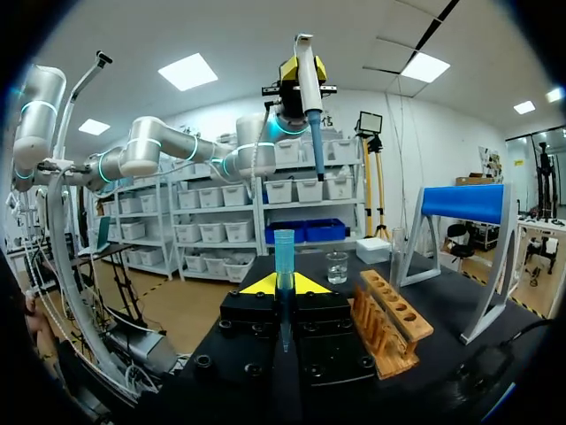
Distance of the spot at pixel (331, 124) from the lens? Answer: Close to 2.422 m.
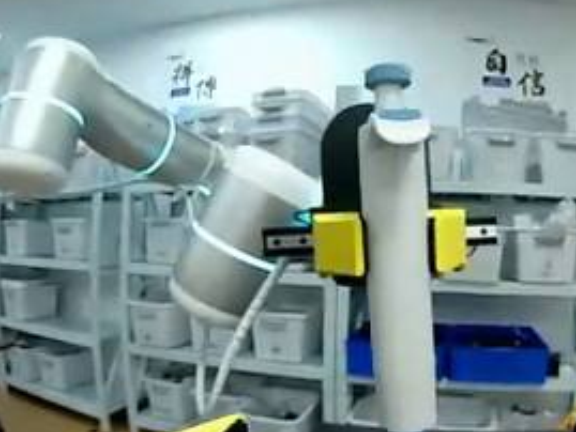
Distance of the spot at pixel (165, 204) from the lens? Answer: Close to 2.748 m.
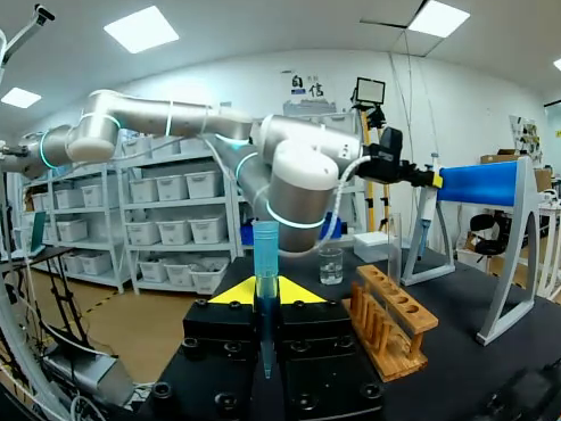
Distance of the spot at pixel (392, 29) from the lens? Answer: Close to 1.871 m.
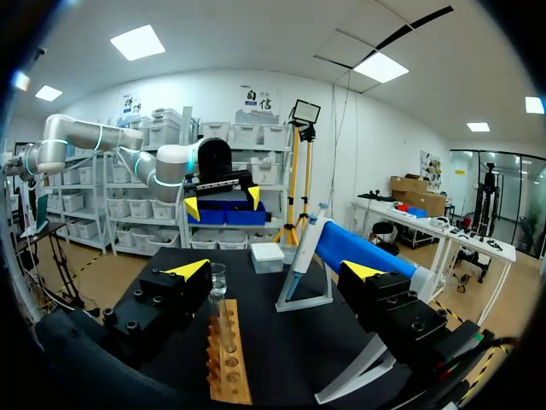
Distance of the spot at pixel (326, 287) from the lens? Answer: Close to 0.437 m.
